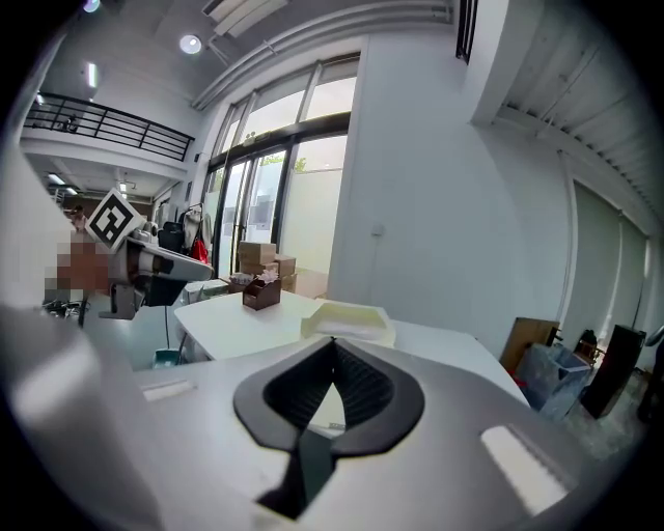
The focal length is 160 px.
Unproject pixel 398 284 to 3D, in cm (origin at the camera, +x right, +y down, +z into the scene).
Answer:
(52.9, 19.9, 116.8)

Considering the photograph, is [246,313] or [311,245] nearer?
[246,313]

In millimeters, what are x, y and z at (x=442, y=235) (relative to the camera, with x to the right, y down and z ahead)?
(837, -179, 1031)

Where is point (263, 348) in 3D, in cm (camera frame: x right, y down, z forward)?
(-19.3, 25.1, 38.2)

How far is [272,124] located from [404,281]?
10.271 feet

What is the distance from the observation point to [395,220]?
3.840ft

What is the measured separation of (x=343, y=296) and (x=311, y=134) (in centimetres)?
210.4

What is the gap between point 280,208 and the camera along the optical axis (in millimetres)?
1964

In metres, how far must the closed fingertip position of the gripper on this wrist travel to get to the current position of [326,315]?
0.569

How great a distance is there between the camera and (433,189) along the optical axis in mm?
1042

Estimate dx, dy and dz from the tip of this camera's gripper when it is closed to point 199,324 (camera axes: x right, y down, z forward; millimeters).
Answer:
(-443, 167, 308)

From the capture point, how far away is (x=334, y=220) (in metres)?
1.718

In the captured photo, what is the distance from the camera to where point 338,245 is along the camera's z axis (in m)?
1.349

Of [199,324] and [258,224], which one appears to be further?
[258,224]

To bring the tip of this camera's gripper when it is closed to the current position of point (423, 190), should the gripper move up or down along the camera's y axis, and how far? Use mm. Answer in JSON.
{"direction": "up", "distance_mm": 601}

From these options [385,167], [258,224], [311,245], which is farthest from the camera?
[258,224]

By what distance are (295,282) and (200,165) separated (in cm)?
374.5

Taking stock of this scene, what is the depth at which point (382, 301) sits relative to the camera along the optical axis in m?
1.221

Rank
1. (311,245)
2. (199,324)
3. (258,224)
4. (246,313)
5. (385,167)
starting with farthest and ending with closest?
1. (258,224)
2. (311,245)
3. (385,167)
4. (246,313)
5. (199,324)

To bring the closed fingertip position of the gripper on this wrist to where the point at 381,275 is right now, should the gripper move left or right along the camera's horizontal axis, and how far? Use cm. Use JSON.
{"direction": "right", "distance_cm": 40.6}

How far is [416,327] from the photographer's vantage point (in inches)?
25.14

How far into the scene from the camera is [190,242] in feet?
7.320

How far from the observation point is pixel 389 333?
1.623ft

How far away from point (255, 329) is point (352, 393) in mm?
510

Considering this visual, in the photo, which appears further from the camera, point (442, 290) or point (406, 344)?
point (442, 290)

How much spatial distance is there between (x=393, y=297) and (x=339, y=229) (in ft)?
2.377

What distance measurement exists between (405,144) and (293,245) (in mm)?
1638
